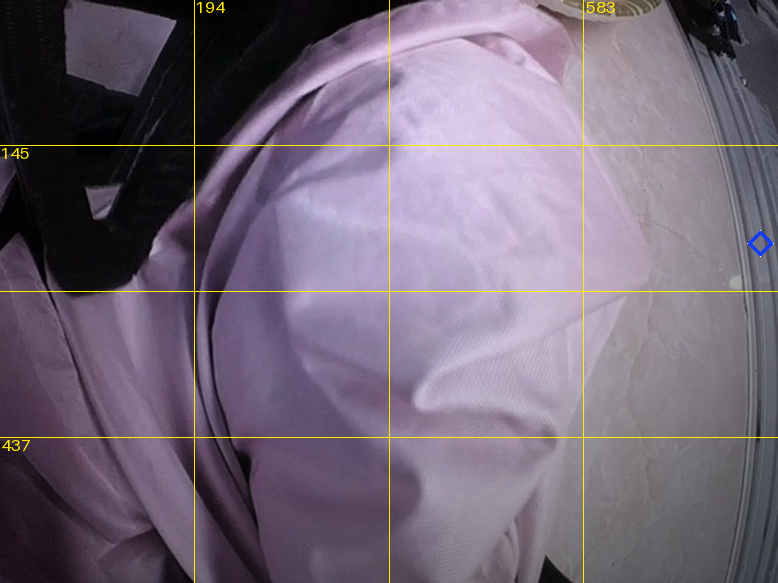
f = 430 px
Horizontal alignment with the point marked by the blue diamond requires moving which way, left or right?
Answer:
right
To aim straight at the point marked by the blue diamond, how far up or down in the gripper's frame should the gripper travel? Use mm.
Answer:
up by 29 mm
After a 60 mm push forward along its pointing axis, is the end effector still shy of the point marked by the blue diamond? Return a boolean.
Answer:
true
